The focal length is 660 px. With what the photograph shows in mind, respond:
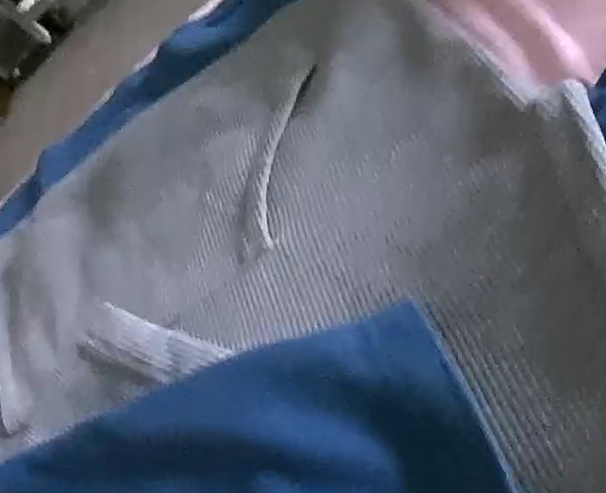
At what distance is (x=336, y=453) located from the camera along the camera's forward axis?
0.647 feet

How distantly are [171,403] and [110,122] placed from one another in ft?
0.940

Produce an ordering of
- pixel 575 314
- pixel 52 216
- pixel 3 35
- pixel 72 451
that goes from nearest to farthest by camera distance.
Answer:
pixel 575 314 → pixel 72 451 → pixel 52 216 → pixel 3 35

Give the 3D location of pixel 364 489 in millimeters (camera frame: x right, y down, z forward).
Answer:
(19, 73, 190)

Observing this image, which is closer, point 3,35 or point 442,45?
point 442,45

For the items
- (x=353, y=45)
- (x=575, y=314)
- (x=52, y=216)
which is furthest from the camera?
(x=52, y=216)

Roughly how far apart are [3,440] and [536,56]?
33.8cm

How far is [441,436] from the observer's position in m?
0.185

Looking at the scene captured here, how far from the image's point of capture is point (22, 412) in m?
0.336

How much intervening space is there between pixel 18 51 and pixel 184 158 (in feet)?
7.038

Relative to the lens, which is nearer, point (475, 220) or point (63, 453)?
point (475, 220)

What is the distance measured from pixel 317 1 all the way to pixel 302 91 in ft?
0.229

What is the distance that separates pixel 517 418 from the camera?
0.579ft

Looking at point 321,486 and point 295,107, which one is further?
point 295,107

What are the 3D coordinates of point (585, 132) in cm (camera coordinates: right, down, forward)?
(8.8, -3.9, 19.3)

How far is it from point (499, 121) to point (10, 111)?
89.03 inches

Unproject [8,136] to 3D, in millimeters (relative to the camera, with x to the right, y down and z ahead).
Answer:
(-963, -397, 2014)

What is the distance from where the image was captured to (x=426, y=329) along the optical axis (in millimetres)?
207

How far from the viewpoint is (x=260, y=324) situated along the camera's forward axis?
262 millimetres

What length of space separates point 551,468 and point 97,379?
0.223 metres

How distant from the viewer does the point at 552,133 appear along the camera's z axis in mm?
205

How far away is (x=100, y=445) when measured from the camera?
250mm

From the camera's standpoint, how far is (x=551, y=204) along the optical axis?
0.197 meters
